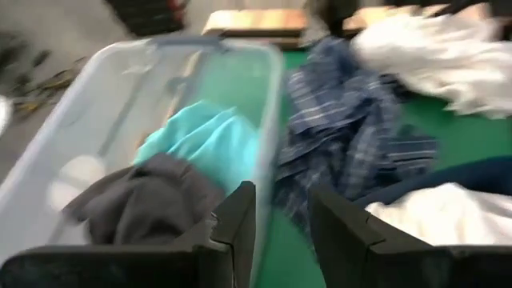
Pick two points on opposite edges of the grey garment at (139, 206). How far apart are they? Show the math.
True size ≈ 15.9 cm
Opposite edges: (92, 241), (194, 168)
Size in the image = √((194 − 92)² + (241 − 168)²) = 125 px
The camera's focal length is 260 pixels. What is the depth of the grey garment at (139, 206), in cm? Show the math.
Depth = focal length × true size / size in the image = 260 × 15.9 / 125 = 33.1 cm
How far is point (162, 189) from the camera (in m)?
0.33
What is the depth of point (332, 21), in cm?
61.1
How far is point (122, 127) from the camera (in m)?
0.48
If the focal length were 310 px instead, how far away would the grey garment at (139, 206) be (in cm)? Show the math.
Depth = focal length × true size / size in the image = 310 × 15.9 / 125 = 39.4 cm
